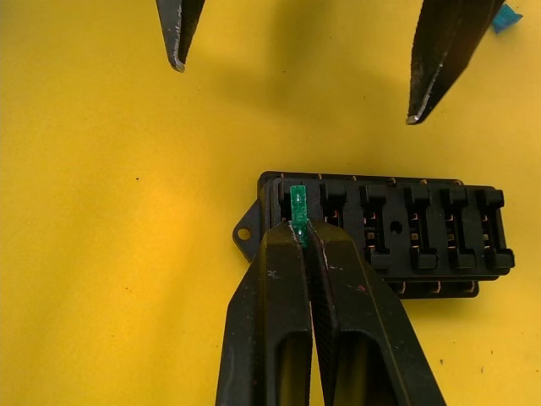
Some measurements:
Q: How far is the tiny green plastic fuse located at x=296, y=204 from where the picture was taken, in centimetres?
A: Roughly 9.8 cm.
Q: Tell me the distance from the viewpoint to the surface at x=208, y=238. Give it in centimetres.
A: It's about 12.5 cm away.
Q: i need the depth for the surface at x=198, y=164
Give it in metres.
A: I'd estimate 0.132 m.
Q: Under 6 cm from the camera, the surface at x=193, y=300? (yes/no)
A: no
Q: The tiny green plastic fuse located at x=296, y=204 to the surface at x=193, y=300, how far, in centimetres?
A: It comes to 5.3 cm.
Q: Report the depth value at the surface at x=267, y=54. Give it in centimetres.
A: Roughly 14.9 cm.
